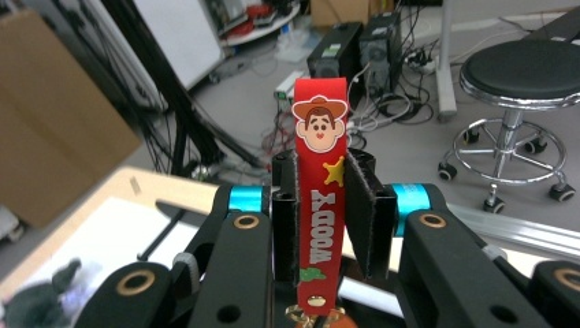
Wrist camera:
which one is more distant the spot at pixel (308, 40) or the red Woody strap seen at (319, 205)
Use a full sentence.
In this photo, of the spot at pixel (308, 40) and the red Woody strap seen at (319, 205), the more distant one is the spot at pixel (308, 40).

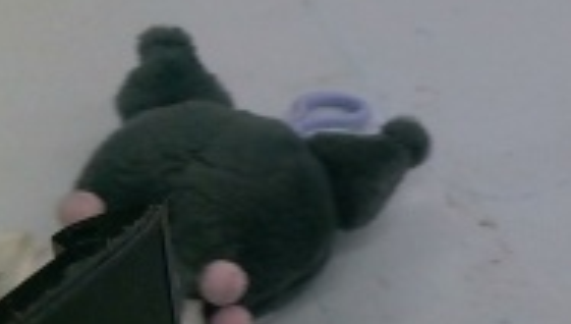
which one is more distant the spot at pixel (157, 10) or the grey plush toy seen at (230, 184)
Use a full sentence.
In this photo, of the spot at pixel (157, 10) and the grey plush toy seen at (230, 184), the more distant one is the spot at pixel (157, 10).

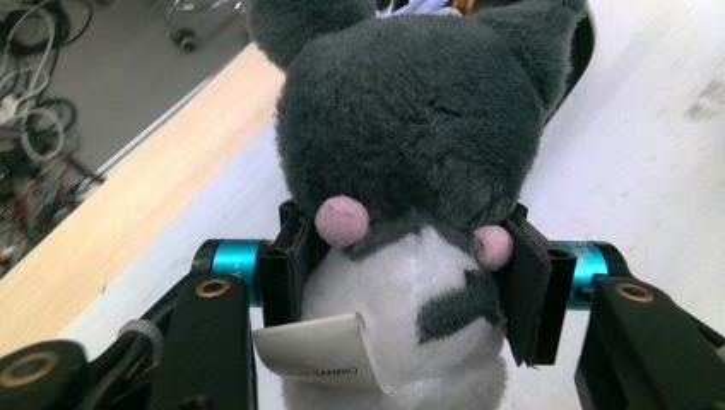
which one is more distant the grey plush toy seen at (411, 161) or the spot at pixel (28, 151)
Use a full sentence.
In this photo, of the grey plush toy seen at (411, 161) and the spot at pixel (28, 151), the more distant one is the spot at pixel (28, 151).

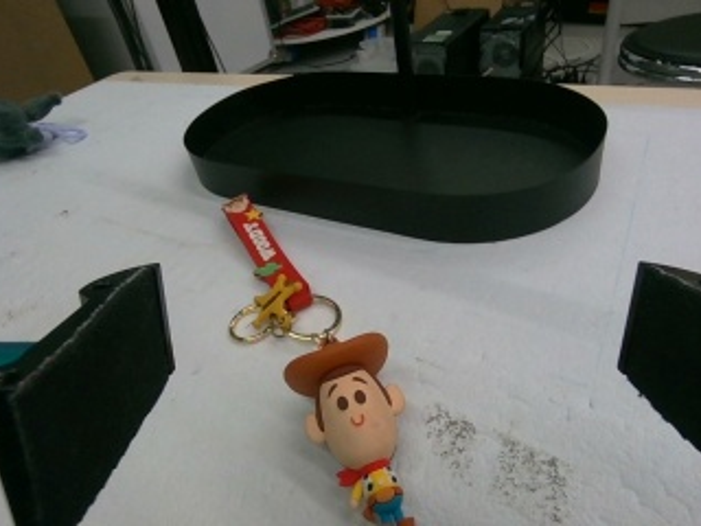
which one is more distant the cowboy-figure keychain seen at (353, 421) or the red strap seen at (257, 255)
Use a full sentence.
In this photo, of the cowboy-figure keychain seen at (353, 421) and the red strap seen at (257, 255), the more distant one is the red strap.

